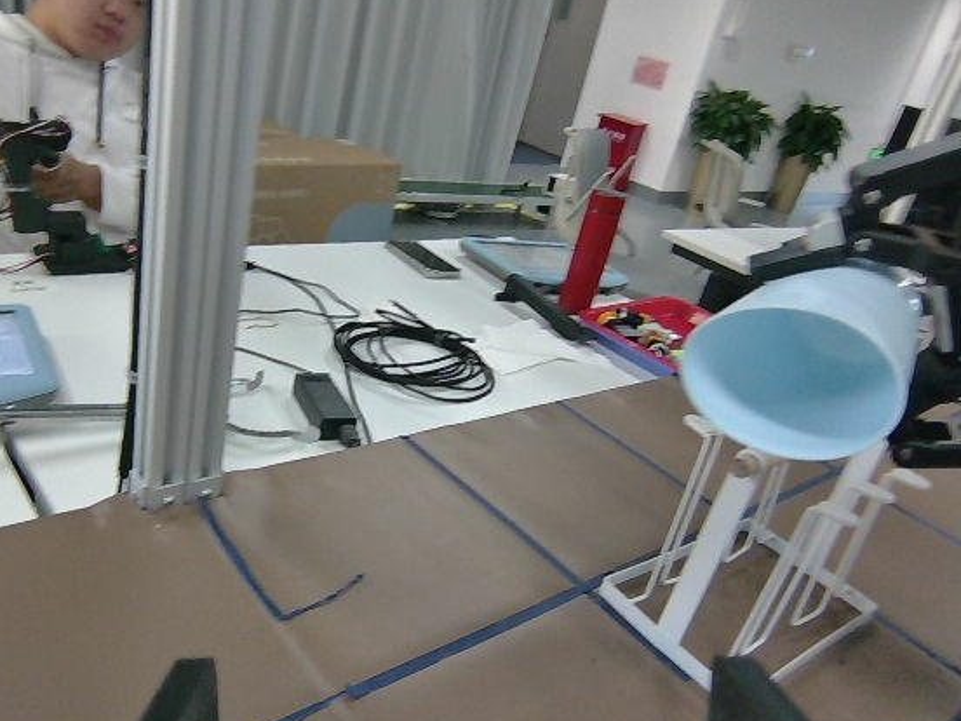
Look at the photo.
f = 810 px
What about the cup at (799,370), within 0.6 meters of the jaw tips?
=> yep
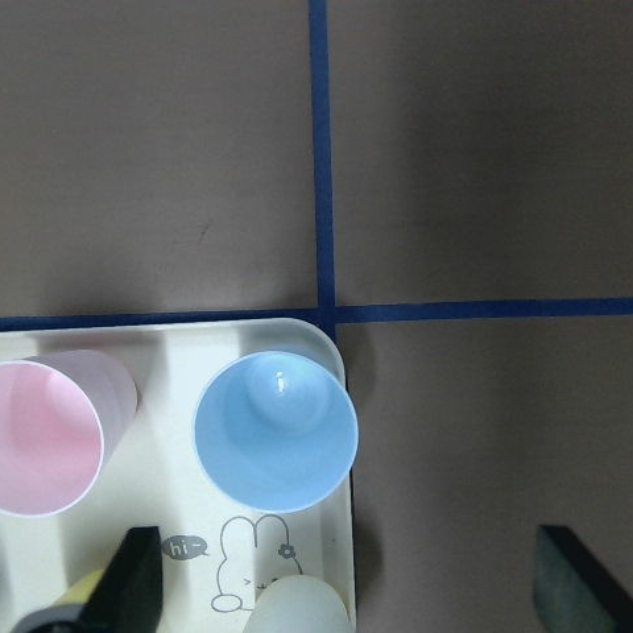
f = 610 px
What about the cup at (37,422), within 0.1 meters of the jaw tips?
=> nope
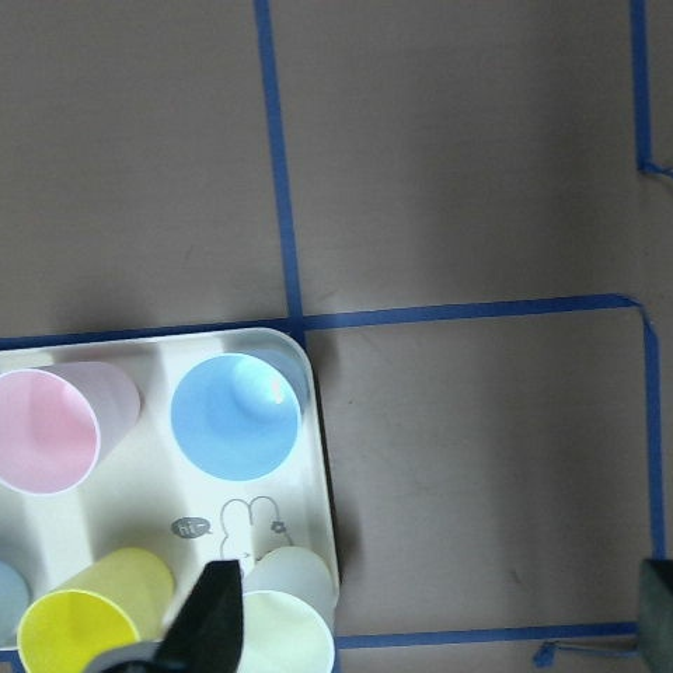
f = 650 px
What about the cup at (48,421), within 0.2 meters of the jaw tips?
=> nope
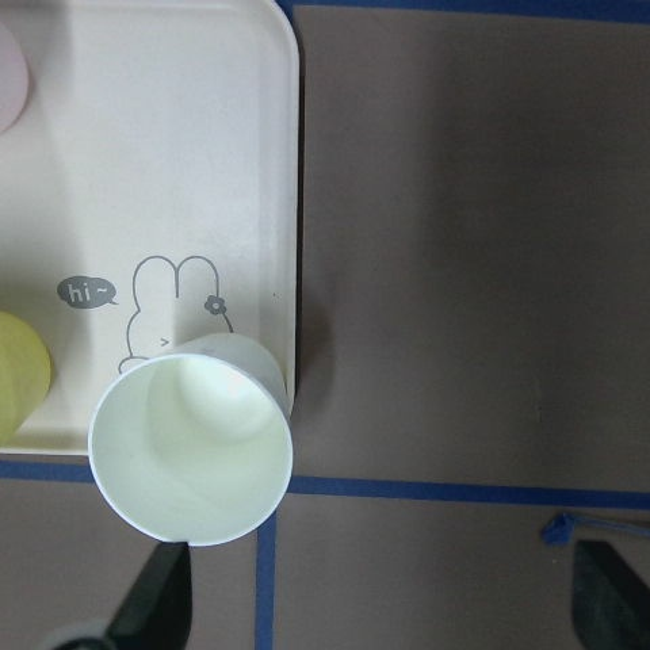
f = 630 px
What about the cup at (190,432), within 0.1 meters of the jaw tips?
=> nope
